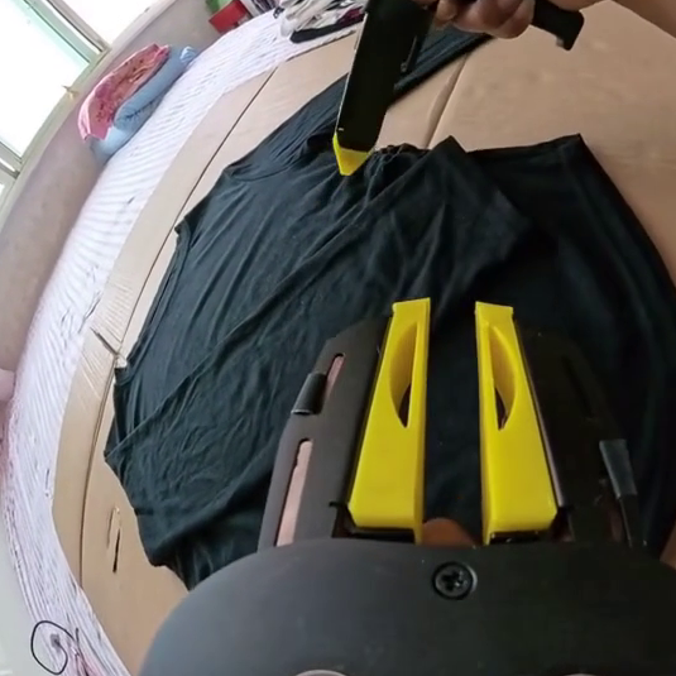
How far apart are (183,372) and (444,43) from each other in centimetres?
56.5

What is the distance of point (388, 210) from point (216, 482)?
0.319m

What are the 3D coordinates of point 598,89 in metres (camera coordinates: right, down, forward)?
(0.244, -0.252, 0.232)

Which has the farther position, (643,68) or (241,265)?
(241,265)

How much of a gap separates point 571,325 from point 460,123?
0.253 metres

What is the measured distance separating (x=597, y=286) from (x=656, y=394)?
0.085 metres

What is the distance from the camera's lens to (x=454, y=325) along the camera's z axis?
0.251 m

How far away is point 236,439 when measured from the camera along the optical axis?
35.1 cm

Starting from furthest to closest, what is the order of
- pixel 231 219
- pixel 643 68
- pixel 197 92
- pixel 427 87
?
pixel 197 92
pixel 231 219
pixel 427 87
pixel 643 68

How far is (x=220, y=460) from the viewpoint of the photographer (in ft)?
1.180

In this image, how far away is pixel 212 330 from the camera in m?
0.442

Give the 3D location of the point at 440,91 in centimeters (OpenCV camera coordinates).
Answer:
(10.7, -29.6, 35.2)

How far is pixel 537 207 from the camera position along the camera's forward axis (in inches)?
9.10

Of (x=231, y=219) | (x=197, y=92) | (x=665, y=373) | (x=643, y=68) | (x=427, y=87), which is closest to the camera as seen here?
(x=665, y=373)

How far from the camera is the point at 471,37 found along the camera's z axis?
13.74 inches

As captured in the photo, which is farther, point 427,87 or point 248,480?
point 427,87

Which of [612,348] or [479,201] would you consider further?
[479,201]

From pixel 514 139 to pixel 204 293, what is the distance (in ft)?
1.400

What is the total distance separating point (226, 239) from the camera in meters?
0.504

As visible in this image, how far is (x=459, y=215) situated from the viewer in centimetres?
26.5

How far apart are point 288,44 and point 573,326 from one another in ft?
3.660

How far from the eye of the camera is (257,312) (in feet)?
1.249

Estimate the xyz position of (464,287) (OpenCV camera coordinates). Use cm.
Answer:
(9.2, -3.7, 25.0)
